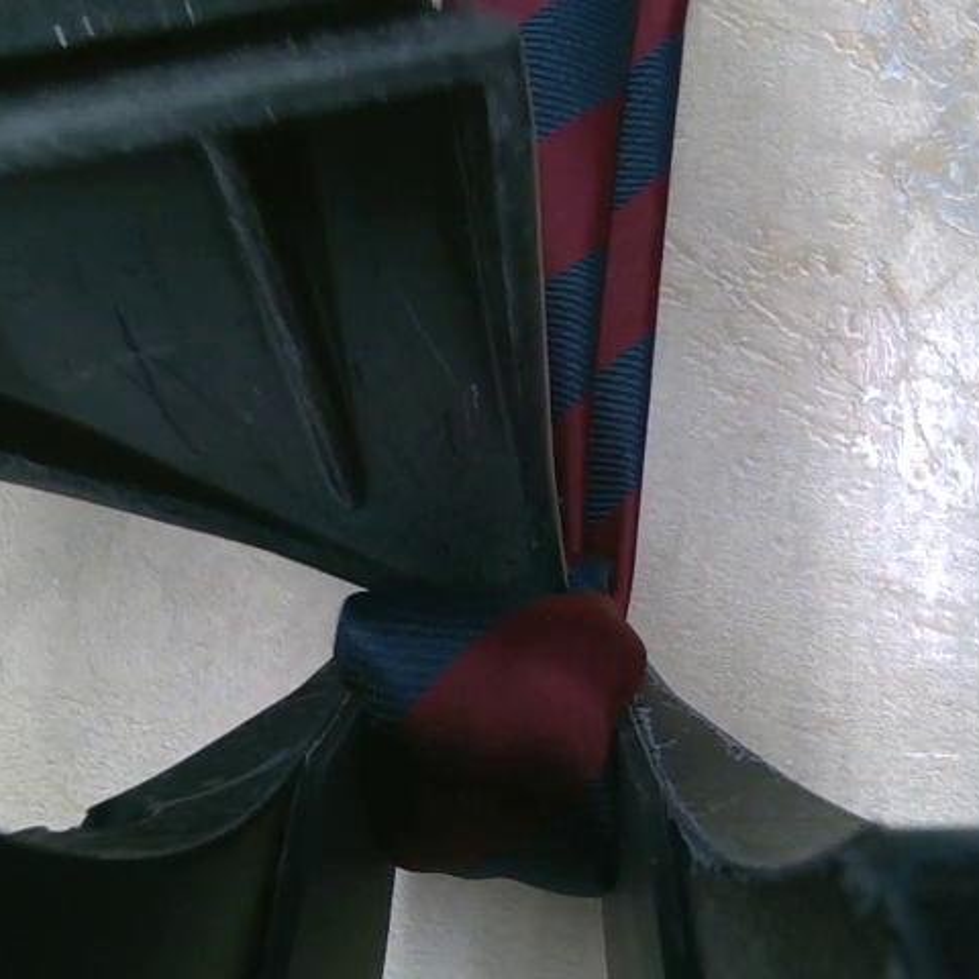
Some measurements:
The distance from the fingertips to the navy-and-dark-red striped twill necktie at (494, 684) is 4 centimetres.
